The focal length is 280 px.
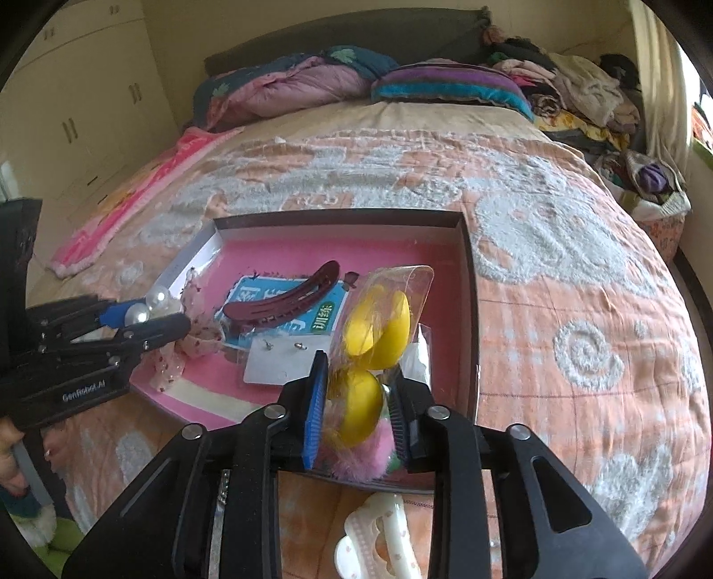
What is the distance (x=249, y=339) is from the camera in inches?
8.24

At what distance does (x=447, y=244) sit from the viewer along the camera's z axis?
252 mm

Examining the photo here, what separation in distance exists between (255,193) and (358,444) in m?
0.421

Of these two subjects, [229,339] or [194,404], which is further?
[229,339]

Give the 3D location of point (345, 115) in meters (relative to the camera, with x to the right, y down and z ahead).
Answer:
(-0.030, -0.586, 0.770)

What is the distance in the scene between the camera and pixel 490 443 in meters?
0.065

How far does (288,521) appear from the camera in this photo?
12.3 cm

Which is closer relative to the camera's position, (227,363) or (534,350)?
(534,350)

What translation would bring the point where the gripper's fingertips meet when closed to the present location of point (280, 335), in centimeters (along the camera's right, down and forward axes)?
(-5.8, -0.3, 7.5)

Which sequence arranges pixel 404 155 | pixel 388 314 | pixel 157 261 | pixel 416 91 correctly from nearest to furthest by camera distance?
pixel 388 314, pixel 157 261, pixel 404 155, pixel 416 91

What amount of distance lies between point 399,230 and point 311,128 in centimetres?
60.0

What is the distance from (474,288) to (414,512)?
0.150 m

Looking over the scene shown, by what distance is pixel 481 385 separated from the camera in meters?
0.163

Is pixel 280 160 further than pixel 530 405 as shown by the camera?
Yes

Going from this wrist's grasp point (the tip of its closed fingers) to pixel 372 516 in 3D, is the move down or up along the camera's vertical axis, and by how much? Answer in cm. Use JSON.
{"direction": "down", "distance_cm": 7.7}

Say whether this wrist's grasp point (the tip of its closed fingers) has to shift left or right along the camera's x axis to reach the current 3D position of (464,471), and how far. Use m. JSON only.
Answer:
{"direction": "right", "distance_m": 0.024}

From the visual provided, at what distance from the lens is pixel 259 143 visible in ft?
2.041

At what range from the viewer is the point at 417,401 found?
8.2cm

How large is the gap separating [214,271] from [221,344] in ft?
0.439

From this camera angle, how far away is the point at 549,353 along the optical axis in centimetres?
16.5

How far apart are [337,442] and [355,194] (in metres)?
0.325

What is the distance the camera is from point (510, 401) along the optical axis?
0.150 metres

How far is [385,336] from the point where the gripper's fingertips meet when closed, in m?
0.037

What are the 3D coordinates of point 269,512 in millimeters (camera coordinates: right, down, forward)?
(-17, 45, 40)

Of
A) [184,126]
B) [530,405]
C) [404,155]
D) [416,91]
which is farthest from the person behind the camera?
[184,126]

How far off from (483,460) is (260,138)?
97.5 cm

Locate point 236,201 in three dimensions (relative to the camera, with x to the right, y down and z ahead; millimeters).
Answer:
(-197, -150, 409)
